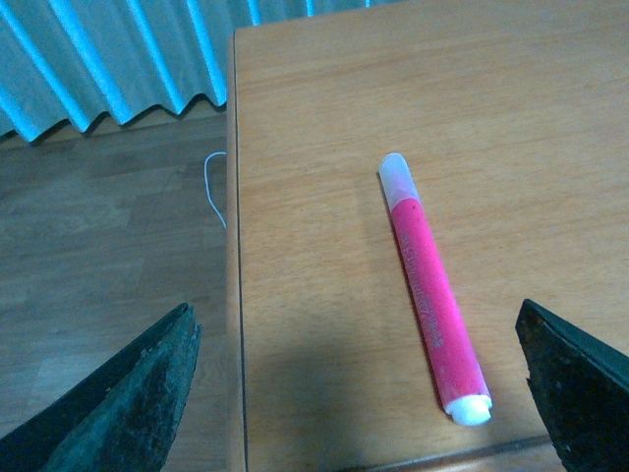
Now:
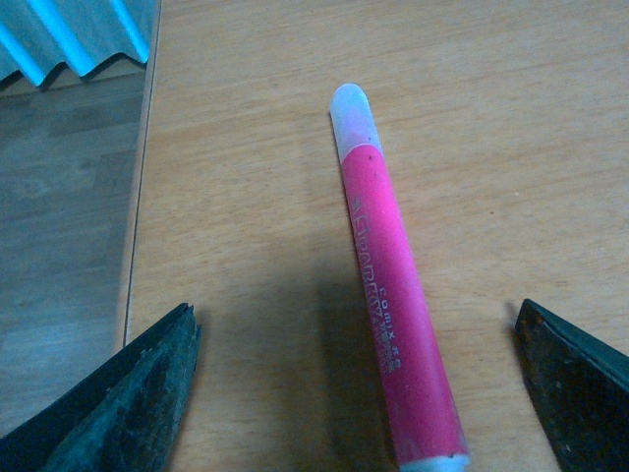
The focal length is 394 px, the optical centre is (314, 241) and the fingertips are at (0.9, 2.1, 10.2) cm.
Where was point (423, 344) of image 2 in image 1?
[458, 329]
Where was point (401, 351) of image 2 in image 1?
[443, 334]
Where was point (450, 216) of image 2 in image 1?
[471, 249]
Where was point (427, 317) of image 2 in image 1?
[459, 313]
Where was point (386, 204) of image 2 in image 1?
[427, 239]
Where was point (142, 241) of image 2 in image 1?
[245, 263]
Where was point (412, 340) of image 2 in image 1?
[451, 327]
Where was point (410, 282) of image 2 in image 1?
[447, 291]
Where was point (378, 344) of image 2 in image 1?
[426, 331]
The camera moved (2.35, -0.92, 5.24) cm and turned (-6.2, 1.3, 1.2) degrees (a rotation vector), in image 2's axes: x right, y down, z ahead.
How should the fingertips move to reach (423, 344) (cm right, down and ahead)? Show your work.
Match in image 1: (458, 329)
Lens distortion: small
Without the rotation = (458, 329) rotated by (6.2, -1.3, -1.2) degrees = (447, 282)
Disparity in y = 282 − 344 = -62 px
Pixels from centre = 282 − 241 = 41 px
Depth = (focal length × move down − pixels from centre × move ahead) ÷ disparity = (394 × (-0.92) − 41 × 5.24) ÷ (-62) = (-362.48 − 214.84) ÷ (-62) = -577.32 ÷ (-62) = 9.3 cm
Right of the camera = (x − centre x) × depth ÷ focal length = (423 − 314) × 9.3 ÷ 394 = 2.6 cm
Down from the camera = (y − centre y) × depth ÷ focal length = (344 − 241) × 9.3 ÷ 394 = 2.4 cm
Offset = (right, down, depth) − fingertips = (2.6, 2.4, 9.3) − (0.9, 2.1, 10.2) = (1.7, 0.3, -0.9) cm
Is that point where the fingertips would close? yes
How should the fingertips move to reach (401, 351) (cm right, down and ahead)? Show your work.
Match in image 1: (443, 334)
Lens distortion: small
Without the rotation = (443, 334) rotated by (6.2, -1.3, -1.2) degrees = (432, 287)
Disparity in y = 287 − 351 = -64 px
Pixels from centre = 287 − 241 = 46 px
Depth = (focal length × move down − pixels from centre × move ahead) ÷ disparity = (394 × (-0.92) − 46 × 5.24) ÷ (-64) = (-362.48 − 241.04) ÷ (-64) = -603.52 ÷ (-64) = 9.4 cm
Right of the camera = (x − centre x) × depth ÷ focal length = (401 − 314) × 9.4 ÷ 394 = 2.1 cm
Down from the camera = (y − centre y) × depth ÷ focal length = (351 − 241) × 9.4 ÷ 394 = 2.6 cm
Offset = (right, down, depth) − fingertips = (2.1, 2.6, 9.4) − (0.9, 2.1, 10.2) = (1.2, 0.5, -0.8) cm
Is that point where the fingertips would close? yes
